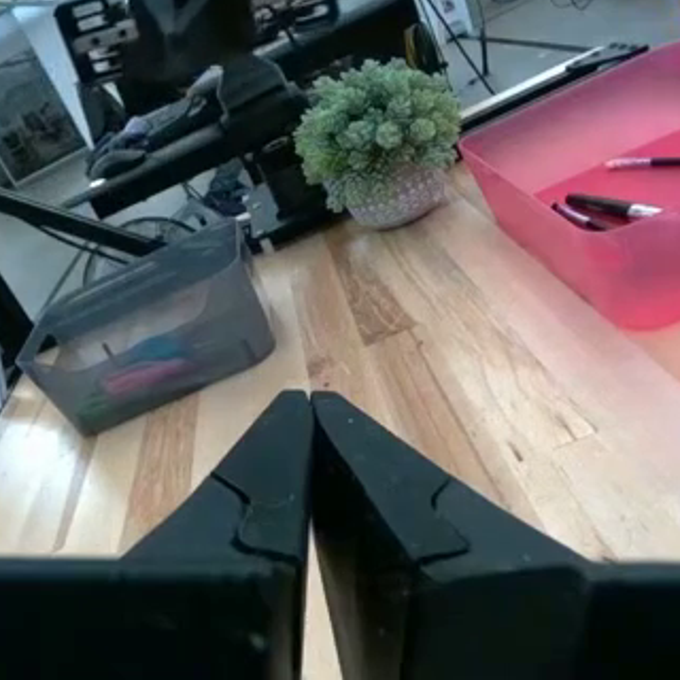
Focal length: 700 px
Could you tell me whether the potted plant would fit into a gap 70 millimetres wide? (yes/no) no
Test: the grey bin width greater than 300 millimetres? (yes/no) no
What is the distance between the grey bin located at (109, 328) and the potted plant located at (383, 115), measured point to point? roughly 317 millimetres
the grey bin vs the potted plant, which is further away the grey bin
